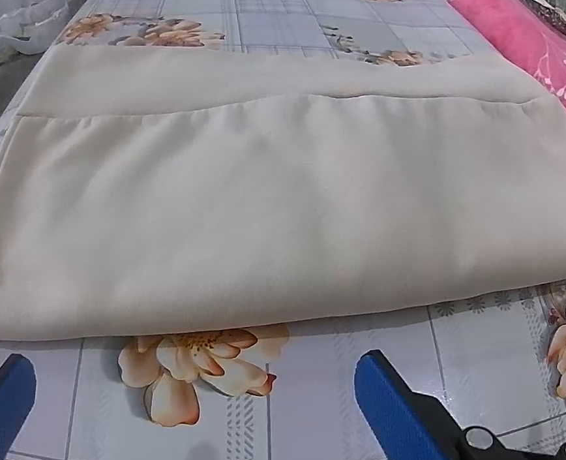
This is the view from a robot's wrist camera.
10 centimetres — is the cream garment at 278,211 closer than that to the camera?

No

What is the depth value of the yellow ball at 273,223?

I can't see the yellow ball here.

